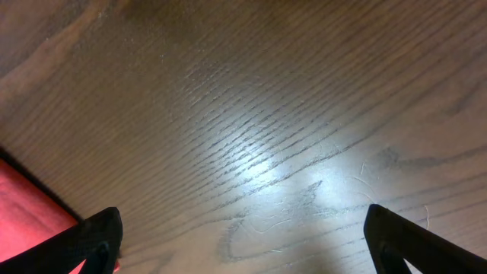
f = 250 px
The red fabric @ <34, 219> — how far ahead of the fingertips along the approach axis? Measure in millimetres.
96 millimetres in the pointing direction.
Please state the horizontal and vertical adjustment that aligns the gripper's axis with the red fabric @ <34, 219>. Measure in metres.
It's 0.187 metres to the left and 0.089 metres down in the gripper's frame.
